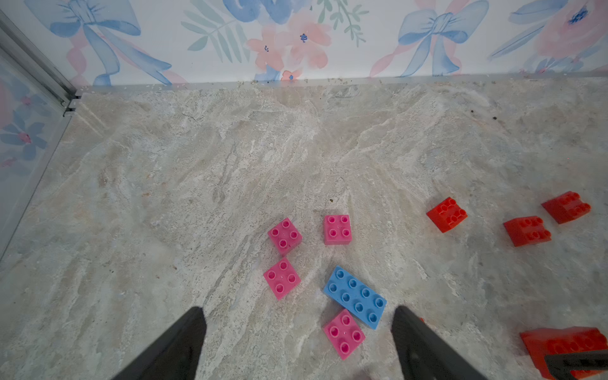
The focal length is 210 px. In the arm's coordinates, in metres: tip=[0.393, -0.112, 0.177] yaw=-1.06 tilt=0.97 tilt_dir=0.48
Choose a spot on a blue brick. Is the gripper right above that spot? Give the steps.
Blue brick: pixel (356, 297)
Going straight down, the gripper lands at: (295, 316)
Offset right in the picture ≈ 0.066 m
Offset up in the picture ≈ 0.016 m
Picture right, in the arm's axes = (cos(yaw), sin(yaw)) = (cos(-1.06), sin(-1.06)) = (0.489, -0.872)
Picture up, in the arm's axes = (-sin(yaw), cos(yaw)) = (0.872, 0.489)
Move = offset right * picture right + offset up * picture up = 0.066 * (0.489, -0.872) + 0.016 * (0.872, 0.489) = (0.046, -0.050) m
Goal = tip + move = (0.393, -0.112) + (0.046, -0.050) = (0.439, -0.162) m
Length of the move = sqrt(0.046^2 + (-0.050)^2) = 0.068 m
Lined up (within 0.02 m)? 0.068 >= 0.02, so no
